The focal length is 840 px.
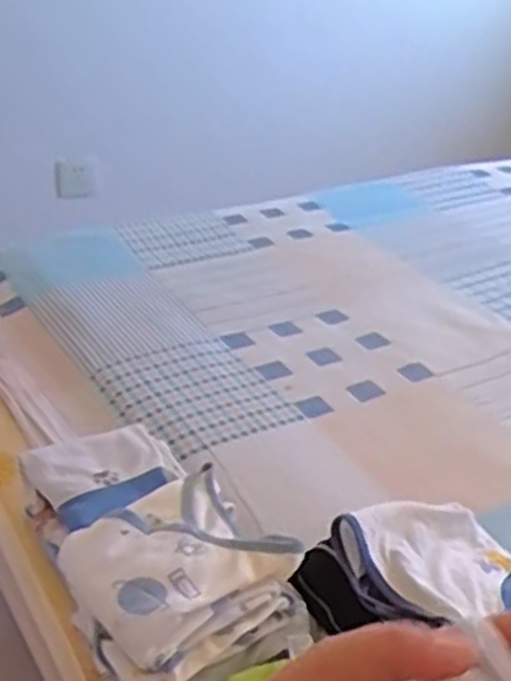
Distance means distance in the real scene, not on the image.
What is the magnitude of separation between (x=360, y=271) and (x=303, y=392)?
340mm

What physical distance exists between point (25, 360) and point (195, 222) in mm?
412

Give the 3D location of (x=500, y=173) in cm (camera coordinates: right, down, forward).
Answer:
(49.7, -33.8, 171.6)

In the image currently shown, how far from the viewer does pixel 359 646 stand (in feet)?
0.972

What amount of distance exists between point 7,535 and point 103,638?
324 millimetres

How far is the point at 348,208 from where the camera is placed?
1.523 meters

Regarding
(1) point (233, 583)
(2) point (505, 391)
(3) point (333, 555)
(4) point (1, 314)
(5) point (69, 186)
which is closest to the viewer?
(1) point (233, 583)

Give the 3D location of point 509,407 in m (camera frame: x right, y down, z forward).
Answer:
(0.299, 0.079, 0.982)

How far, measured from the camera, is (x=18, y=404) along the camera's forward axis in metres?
1.026

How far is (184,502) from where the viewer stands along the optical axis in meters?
0.670

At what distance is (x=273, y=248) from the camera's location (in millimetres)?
1348

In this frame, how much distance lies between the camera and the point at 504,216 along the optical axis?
149.3 cm

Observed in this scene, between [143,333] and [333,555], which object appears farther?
[143,333]

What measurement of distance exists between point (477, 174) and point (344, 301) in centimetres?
61.9

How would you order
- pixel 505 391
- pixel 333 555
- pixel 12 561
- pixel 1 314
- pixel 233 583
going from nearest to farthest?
pixel 233 583 < pixel 333 555 < pixel 12 561 < pixel 505 391 < pixel 1 314

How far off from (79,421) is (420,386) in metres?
0.415

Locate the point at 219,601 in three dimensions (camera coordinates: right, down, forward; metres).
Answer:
(-0.025, 0.186, 0.590)

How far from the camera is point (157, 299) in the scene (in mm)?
1161

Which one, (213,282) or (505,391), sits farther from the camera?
(213,282)

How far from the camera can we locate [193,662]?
22.89 inches

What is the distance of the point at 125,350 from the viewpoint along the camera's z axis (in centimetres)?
104.9

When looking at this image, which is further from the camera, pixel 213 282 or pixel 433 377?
pixel 213 282

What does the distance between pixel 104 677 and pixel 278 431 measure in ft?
1.153
